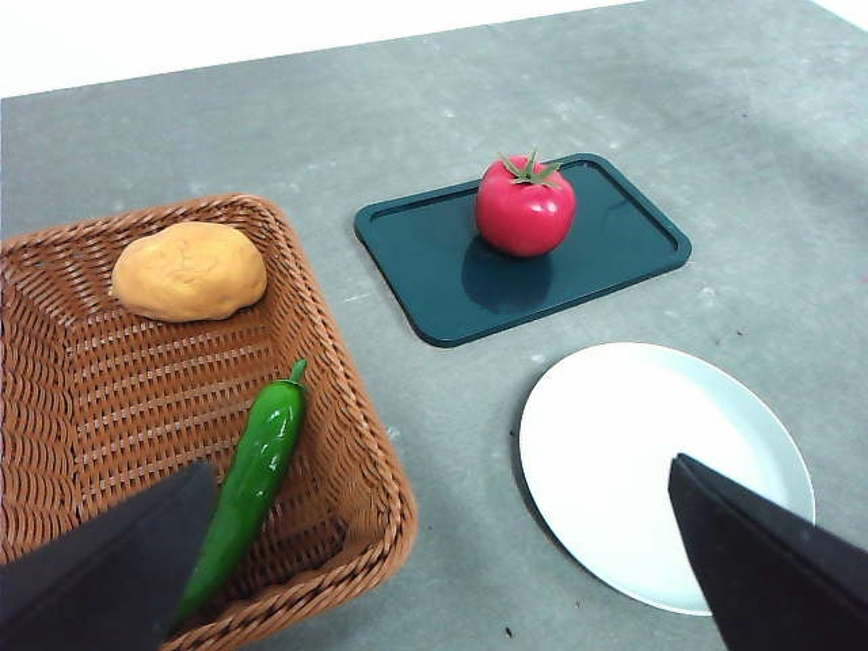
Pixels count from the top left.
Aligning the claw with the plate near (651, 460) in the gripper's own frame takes 5.4in to the right and 6.1in down.
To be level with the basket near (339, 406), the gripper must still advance 8.3in.
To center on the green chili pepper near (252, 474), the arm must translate left.
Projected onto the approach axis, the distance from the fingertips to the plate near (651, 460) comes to 9.7in.
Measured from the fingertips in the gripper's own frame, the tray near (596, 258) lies 5.2in to the right, 2.4in down and 16.5in forward.
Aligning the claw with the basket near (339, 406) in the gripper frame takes 2.4in to the left and 3.8in down.
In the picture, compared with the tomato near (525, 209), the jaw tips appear lower.
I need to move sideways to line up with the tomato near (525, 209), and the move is 2.5in to the right.
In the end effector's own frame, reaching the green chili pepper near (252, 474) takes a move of 4.2in to the left, 4.8in down and 7.2in forward.
